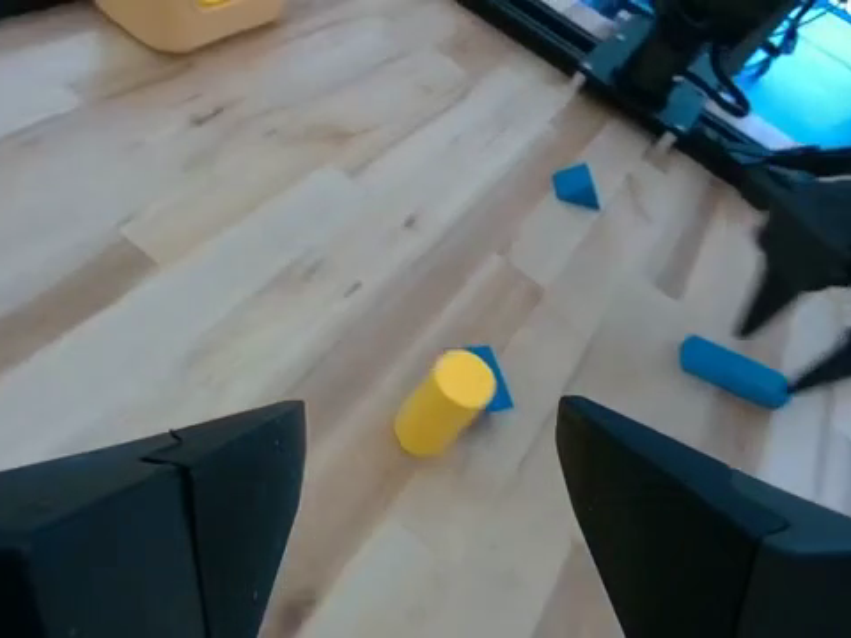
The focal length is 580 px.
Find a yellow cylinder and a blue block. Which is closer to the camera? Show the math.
Yellow cylinder: pixel (449, 399), depth ≈ 25.8 cm
Blue block: pixel (717, 364), depth ≈ 39.3 cm
Depths: 25.8 < 39.3
Answer: yellow cylinder
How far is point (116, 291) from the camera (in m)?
0.302
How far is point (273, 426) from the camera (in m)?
0.091
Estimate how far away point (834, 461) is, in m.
0.396
